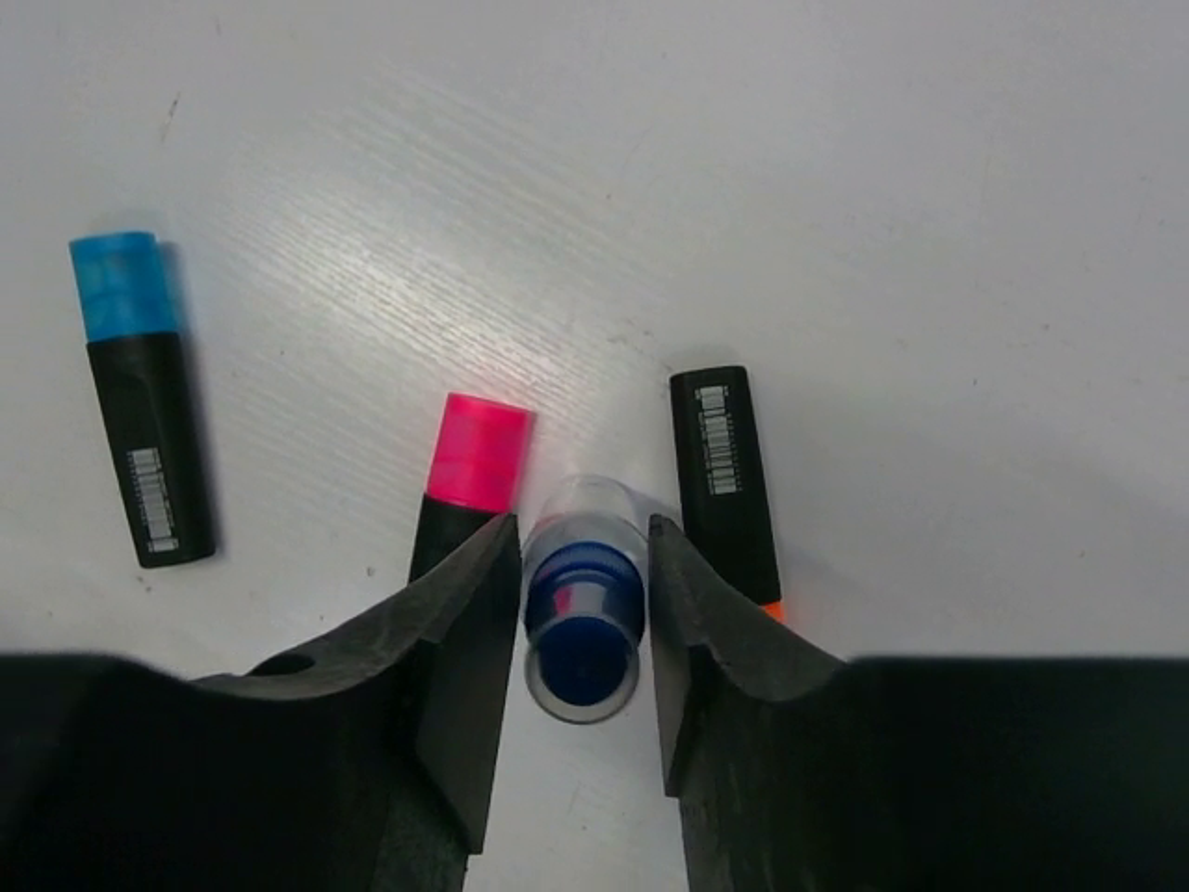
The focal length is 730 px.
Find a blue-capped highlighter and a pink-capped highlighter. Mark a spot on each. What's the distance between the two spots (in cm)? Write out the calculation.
Blue-capped highlighter: at (134, 342), depth ~ 22.1 cm
Pink-capped highlighter: at (485, 435), depth ~ 22.0 cm
Difference in the image plane ~ 11.2 cm
Depth difference = 22.1 - 22.0 = 0.1 cm
Straight-line distance = sqrt(difference in the image plane**2 + depth difference**2) = sqrt(11.2**2 + 0.1**2) = 11.2 cm
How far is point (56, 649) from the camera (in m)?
0.242
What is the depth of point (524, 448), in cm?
23.1
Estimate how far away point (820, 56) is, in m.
0.228
